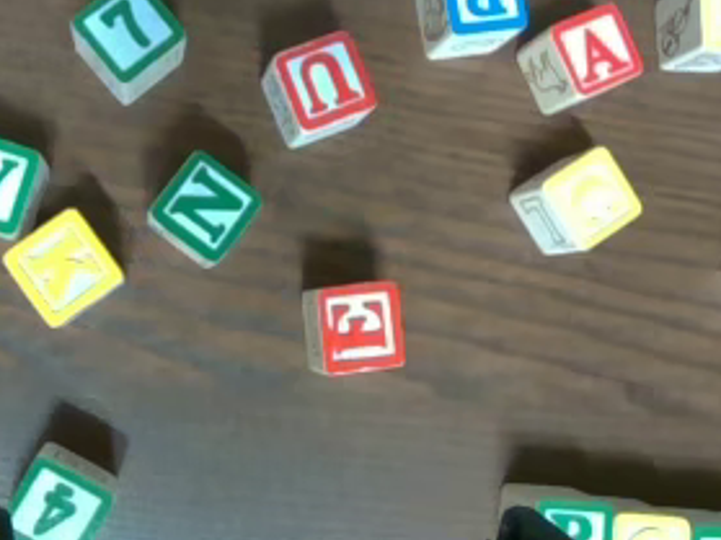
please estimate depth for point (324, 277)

327 millimeters

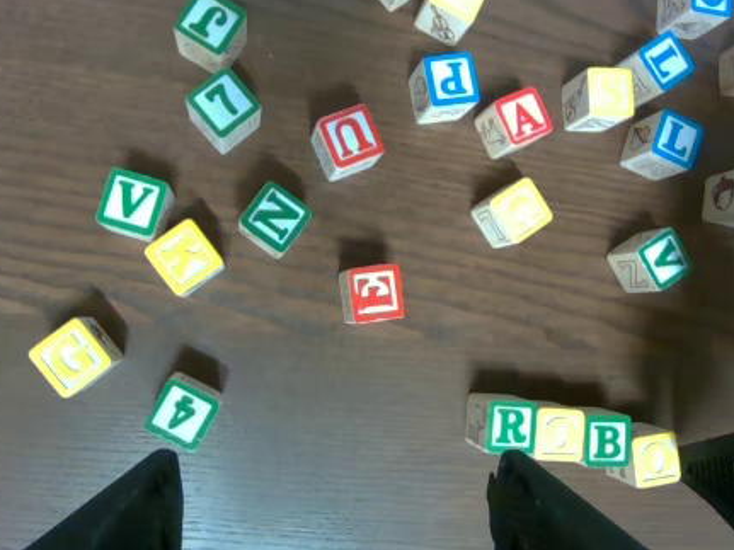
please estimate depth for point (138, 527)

73 millimeters

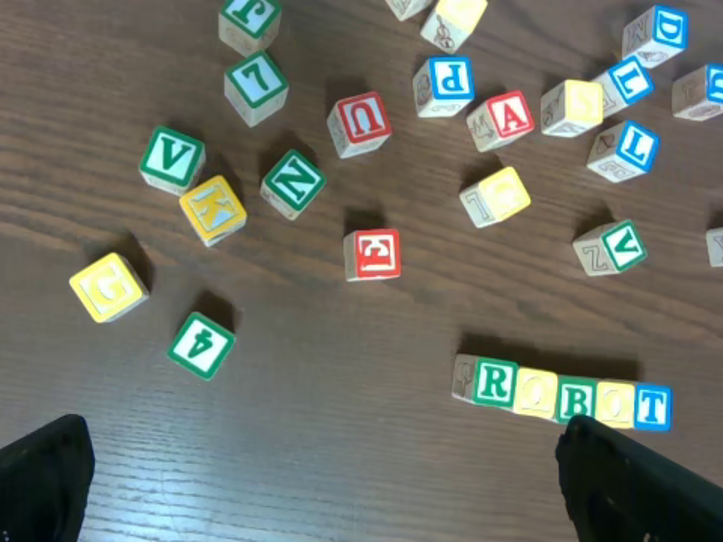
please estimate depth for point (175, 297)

304 millimeters

